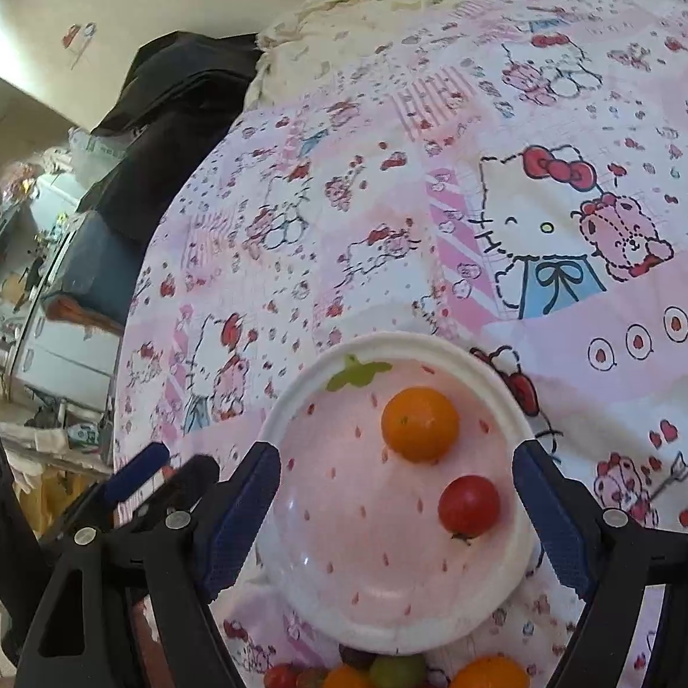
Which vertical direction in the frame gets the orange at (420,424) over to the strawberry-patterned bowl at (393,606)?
down

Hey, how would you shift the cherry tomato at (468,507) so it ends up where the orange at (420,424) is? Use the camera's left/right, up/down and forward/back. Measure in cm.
left: 2.4 cm, then up: 4.0 cm, then forward: 1.9 cm

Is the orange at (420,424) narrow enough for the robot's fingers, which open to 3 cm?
no

